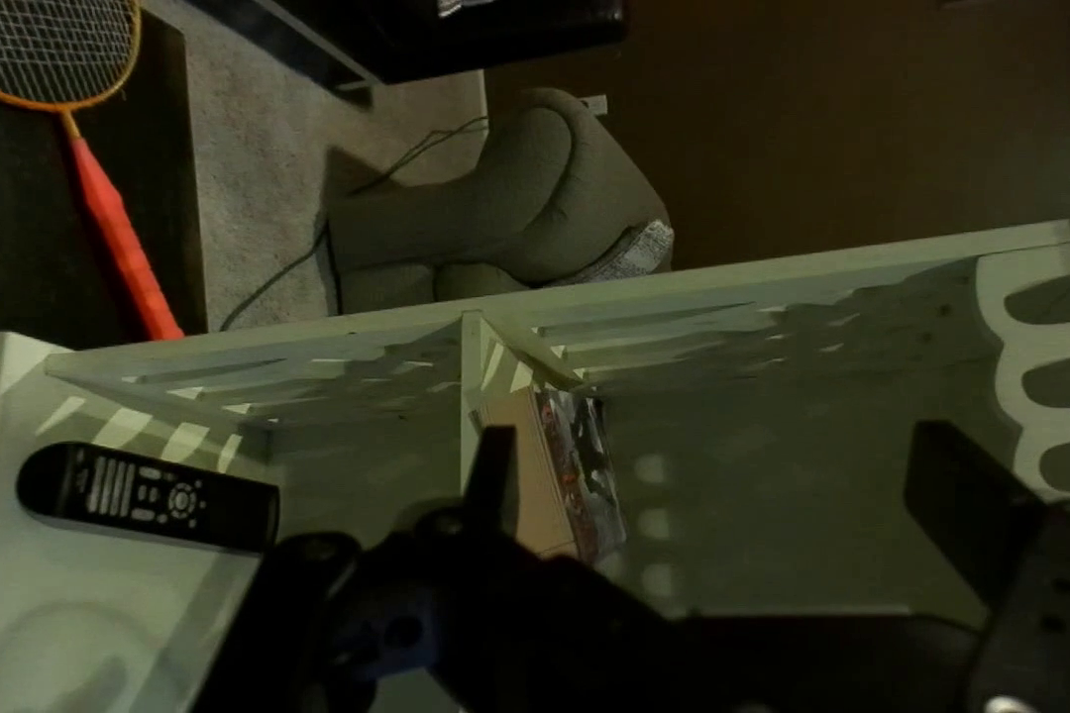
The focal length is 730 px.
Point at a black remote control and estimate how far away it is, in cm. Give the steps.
Pixel: (87, 483)
Edges: (142, 532), (154, 459)
Size in pixels = sqrt((154 - 142)^2 + (532 - 459)^2) = 74 px
Physical size ≈ 5.2 cm
Depth = focal length * physical size / size in pixels = 730 * 5.2 / 74 = 51.3 cm
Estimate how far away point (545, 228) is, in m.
1.562
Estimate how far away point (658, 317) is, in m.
0.406
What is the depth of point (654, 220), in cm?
201.7
